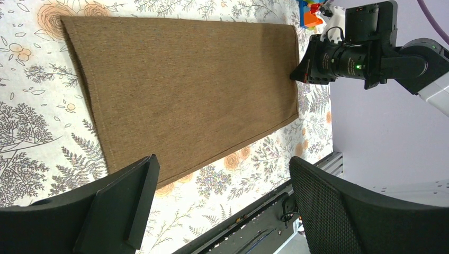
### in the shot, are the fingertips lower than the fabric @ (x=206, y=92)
Yes.

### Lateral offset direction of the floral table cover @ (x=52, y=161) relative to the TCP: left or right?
Left.

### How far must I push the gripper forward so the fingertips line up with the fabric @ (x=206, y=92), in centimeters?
Roughly 21.8 cm.

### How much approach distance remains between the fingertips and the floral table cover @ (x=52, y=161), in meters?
Roughly 0.050 m.

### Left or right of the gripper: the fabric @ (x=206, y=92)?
Left.

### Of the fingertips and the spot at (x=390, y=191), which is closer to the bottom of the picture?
The spot at (x=390, y=191).

